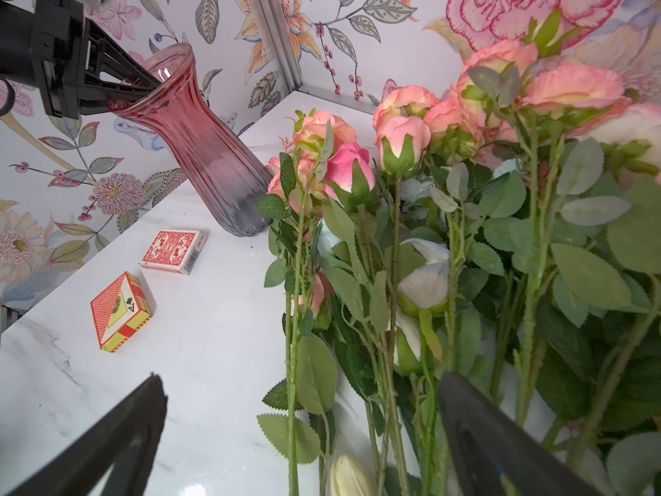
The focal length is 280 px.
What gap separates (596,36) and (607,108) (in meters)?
0.105

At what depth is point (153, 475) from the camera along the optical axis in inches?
10.54

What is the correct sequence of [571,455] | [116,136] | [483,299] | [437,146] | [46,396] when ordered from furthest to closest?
[116,136], [46,396], [437,146], [483,299], [571,455]

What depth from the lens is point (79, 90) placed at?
0.219m

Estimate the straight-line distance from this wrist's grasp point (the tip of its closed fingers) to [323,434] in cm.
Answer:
17.3

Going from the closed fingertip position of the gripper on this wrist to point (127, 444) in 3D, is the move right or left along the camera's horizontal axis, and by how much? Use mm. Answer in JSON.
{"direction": "left", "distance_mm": 45}

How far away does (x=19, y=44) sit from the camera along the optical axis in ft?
0.628

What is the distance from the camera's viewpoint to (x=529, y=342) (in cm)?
19.9

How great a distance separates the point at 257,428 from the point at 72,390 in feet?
0.917

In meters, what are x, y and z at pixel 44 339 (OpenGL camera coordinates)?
(-0.454, -0.136, -0.395)

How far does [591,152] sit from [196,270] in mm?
432

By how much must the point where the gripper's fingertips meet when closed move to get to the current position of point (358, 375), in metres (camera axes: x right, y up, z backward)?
(0.033, -0.053, -0.145)

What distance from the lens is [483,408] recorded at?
0.272ft

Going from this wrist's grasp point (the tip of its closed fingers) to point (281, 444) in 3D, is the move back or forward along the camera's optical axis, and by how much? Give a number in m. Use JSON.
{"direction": "forward", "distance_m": 0.125}

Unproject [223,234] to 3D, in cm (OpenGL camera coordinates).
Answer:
(-17.2, 2.1, -42.2)

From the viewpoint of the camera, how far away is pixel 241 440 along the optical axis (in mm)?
268

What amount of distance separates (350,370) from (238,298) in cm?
18.2

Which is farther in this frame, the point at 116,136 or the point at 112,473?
the point at 116,136

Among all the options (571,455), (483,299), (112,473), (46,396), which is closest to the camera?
(112,473)

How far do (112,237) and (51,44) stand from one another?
1.477ft

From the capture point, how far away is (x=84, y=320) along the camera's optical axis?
39.6 centimetres

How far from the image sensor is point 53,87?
21.1cm

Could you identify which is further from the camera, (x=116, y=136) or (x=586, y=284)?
(x=116, y=136)

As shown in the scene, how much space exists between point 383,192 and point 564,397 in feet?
0.619

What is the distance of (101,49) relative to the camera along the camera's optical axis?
235 millimetres

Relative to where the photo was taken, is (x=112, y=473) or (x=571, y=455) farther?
(x=571, y=455)

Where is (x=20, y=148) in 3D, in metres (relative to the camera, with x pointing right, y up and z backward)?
(-0.501, 0.149, -0.387)
